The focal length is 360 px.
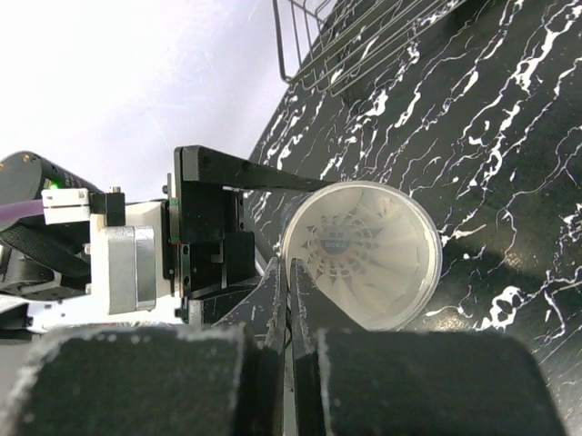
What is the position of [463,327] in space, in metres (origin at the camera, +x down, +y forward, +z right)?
(0.111, 0.371, 0.177)

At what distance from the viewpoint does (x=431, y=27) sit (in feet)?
1.58

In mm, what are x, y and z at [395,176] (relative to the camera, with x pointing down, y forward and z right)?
(-60, 473, 134)

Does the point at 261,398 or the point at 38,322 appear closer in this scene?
the point at 261,398

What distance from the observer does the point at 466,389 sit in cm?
3.1

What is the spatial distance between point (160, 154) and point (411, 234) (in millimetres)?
622

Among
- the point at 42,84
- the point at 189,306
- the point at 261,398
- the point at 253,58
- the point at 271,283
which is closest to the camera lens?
the point at 261,398

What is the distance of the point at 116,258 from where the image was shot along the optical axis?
16.4cm

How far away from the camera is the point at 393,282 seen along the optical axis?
0.18 meters

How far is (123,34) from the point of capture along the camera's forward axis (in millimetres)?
550

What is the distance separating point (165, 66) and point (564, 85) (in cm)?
56.6

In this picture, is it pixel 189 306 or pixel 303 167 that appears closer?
pixel 189 306

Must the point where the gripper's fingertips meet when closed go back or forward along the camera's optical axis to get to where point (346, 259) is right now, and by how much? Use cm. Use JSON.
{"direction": "forward", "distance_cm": 3.8}

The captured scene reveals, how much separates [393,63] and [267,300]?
0.51 m

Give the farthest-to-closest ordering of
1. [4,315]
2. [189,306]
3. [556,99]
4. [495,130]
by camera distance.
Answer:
[4,315] > [495,130] > [556,99] > [189,306]

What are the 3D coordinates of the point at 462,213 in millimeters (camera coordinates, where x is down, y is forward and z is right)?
(-9, 397, 188)

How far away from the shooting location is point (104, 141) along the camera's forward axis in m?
0.63

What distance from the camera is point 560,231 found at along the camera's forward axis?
0.33 m

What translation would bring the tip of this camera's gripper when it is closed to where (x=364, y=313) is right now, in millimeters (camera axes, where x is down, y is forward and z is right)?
(25, 22, 35)

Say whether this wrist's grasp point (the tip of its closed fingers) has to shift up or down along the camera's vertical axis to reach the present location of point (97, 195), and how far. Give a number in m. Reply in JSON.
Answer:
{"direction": "up", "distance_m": 0.032}

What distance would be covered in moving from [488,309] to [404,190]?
0.568 feet

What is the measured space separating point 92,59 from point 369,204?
22.47 inches

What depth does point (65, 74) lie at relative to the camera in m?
0.55

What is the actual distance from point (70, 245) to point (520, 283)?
38.8 cm

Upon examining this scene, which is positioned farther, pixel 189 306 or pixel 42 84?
pixel 42 84

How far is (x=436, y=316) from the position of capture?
1.293ft

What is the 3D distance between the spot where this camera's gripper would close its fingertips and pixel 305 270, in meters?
0.02
